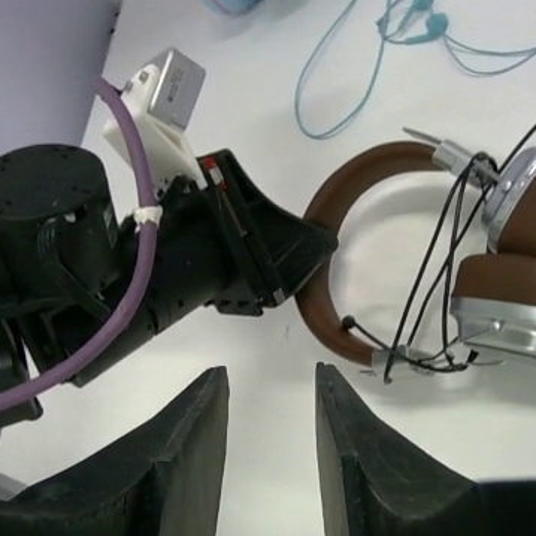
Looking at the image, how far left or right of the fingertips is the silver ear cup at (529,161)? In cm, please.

I'd say 12.6 cm to the right.

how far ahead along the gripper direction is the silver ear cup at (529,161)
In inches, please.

6.4 in from the fingertips.

